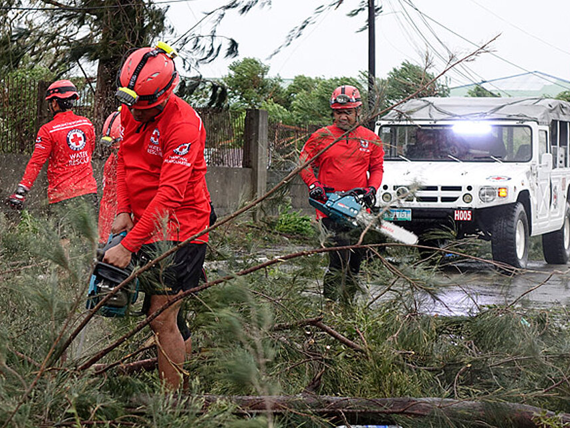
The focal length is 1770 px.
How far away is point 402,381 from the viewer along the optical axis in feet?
26.7

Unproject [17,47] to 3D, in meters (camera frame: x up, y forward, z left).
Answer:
(1.94, 20.74, 3.14)

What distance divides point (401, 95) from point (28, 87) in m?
14.9

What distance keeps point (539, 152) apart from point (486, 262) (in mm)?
16181

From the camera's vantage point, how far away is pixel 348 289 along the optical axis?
32.3 feet

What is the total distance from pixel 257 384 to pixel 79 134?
10.4 meters

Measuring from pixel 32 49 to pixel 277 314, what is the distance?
13.1 metres

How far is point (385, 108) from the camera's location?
24.4 ft

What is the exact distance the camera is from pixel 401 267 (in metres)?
8.36

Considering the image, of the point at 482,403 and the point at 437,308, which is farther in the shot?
the point at 437,308

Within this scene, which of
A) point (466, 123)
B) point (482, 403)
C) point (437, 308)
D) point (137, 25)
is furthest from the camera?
point (466, 123)

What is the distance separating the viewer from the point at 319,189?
12.9 meters

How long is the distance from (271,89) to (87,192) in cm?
4883

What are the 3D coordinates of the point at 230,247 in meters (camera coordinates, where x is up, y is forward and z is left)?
(-0.19, 9.94, 0.31)

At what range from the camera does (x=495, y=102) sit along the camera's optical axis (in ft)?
85.2

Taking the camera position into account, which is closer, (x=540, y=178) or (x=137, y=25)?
(x=137, y=25)

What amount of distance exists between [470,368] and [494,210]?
578 inches

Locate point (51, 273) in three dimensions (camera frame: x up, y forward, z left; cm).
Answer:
(-22, 664, 87)

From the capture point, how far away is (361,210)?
10.4 metres

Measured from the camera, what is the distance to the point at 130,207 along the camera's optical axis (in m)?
9.34

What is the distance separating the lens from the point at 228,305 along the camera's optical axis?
699cm

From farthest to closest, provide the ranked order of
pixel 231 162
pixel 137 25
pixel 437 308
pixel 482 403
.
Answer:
pixel 231 162 → pixel 137 25 → pixel 437 308 → pixel 482 403

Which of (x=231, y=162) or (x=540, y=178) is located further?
(x=231, y=162)
